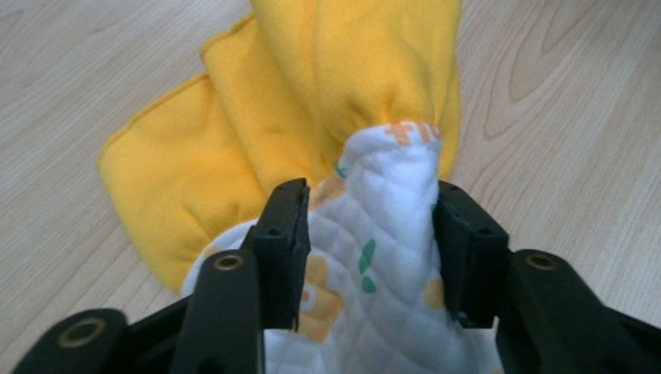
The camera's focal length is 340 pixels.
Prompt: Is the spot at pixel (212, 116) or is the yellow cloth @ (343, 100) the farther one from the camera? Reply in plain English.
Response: The spot at pixel (212, 116) is deeper.

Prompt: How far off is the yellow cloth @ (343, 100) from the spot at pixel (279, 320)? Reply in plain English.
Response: roughly 5.5 cm

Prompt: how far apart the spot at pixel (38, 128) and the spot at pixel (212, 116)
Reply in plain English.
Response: Best guess: 11.2 cm.

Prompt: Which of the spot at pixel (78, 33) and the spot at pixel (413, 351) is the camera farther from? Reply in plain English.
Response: The spot at pixel (78, 33) lies farther out.

